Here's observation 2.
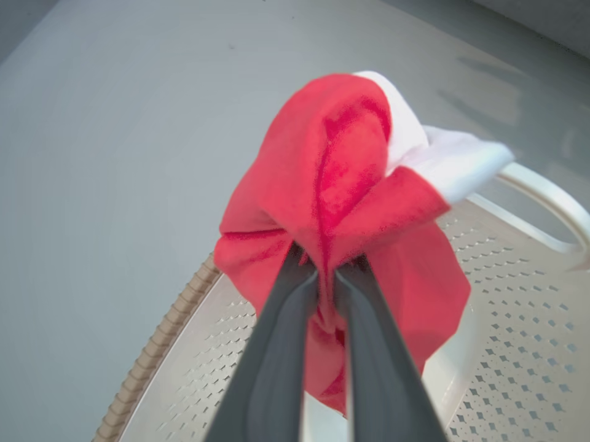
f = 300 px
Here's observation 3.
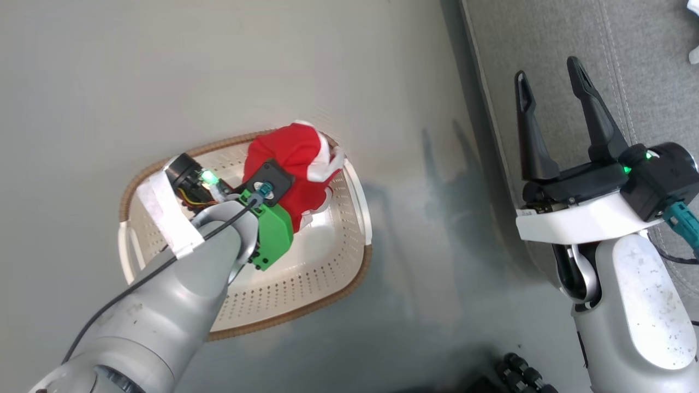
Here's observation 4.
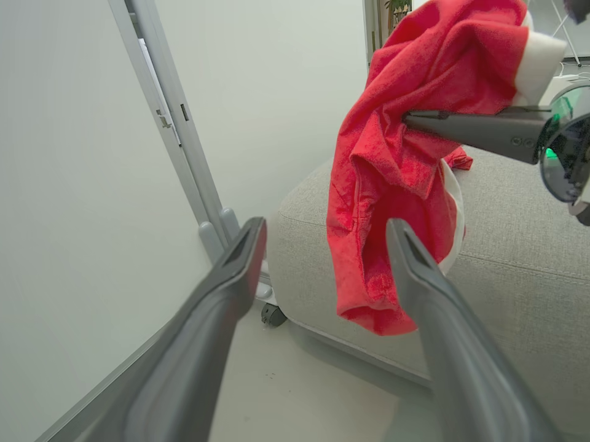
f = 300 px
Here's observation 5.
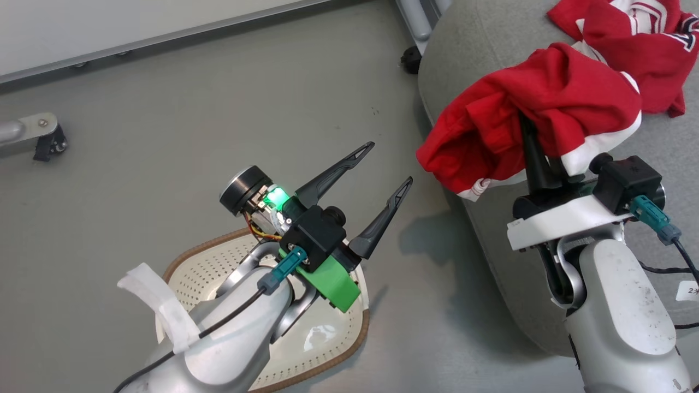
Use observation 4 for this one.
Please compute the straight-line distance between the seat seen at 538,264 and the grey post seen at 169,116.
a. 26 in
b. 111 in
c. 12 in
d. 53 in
a.
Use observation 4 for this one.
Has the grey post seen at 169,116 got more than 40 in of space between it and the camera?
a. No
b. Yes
a.
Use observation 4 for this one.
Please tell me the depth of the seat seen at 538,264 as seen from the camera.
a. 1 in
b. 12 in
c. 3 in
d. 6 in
b.
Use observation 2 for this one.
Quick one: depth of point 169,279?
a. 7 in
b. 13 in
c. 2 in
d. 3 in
b.
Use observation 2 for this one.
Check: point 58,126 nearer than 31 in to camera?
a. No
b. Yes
b.
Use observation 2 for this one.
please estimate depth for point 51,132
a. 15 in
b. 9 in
a.
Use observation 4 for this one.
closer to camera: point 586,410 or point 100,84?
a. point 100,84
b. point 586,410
b.
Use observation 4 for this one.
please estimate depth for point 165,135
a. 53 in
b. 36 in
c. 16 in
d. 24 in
d.
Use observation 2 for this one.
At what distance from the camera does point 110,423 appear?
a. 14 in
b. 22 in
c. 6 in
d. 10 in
c.
